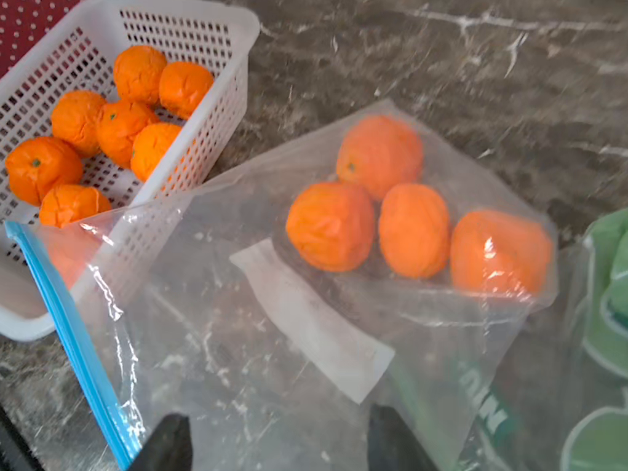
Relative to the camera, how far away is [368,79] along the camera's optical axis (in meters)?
0.487

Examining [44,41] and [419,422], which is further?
[44,41]

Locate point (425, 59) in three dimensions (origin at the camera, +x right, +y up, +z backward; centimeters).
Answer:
(13.1, 19.6, -48.9)

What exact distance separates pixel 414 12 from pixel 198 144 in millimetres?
342

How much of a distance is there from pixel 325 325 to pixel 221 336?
0.093 meters

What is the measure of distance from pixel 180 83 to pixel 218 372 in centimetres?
28.0

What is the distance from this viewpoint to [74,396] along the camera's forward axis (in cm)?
35.8

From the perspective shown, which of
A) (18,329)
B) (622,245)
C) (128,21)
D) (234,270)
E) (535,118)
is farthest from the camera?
(128,21)

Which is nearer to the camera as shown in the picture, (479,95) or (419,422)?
(419,422)

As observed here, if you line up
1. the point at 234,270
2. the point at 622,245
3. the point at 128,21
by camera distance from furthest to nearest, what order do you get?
the point at 128,21 > the point at 234,270 > the point at 622,245

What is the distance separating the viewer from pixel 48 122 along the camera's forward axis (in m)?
0.459

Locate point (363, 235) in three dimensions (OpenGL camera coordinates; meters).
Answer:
(0.040, 0.002, -0.345)

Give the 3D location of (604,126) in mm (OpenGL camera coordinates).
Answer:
(277, 100, -415)

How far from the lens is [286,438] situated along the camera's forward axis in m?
0.325

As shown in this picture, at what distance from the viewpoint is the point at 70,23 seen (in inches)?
17.86

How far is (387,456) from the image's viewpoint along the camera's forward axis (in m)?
0.084

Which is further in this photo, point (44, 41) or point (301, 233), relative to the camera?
point (44, 41)

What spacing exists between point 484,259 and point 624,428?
0.115 meters

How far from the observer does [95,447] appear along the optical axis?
33.8cm

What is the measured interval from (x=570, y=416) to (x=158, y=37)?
0.523 meters

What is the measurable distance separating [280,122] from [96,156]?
0.230 m

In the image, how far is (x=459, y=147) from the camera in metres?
0.425

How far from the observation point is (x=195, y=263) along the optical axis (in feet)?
1.314
